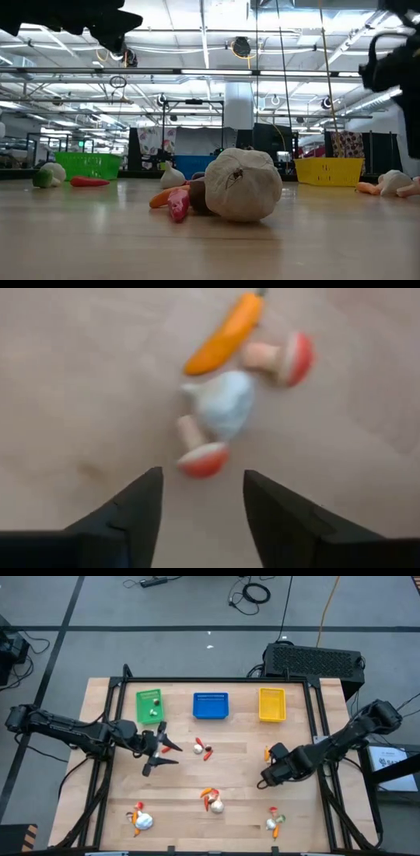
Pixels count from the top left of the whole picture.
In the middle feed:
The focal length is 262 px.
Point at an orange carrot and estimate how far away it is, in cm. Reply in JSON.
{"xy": [228, 332], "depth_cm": 13.9}
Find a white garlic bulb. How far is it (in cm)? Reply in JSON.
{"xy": [224, 404], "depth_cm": 12.3}
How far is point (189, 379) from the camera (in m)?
0.151
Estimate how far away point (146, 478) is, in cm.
9.2
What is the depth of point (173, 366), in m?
0.150
